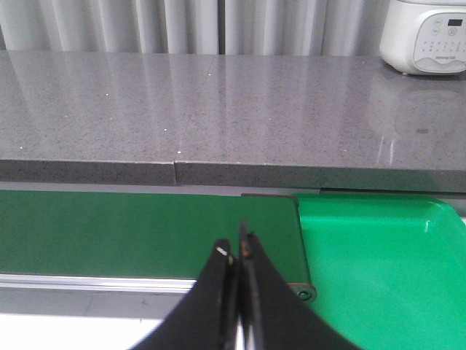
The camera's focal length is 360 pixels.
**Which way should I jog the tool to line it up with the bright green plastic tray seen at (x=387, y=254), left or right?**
right

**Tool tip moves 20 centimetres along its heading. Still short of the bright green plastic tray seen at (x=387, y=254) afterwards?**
yep

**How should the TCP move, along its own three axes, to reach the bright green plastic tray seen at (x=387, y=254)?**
right by 21.2 centimetres / down by 21.9 centimetres / forward by 33.0 centimetres

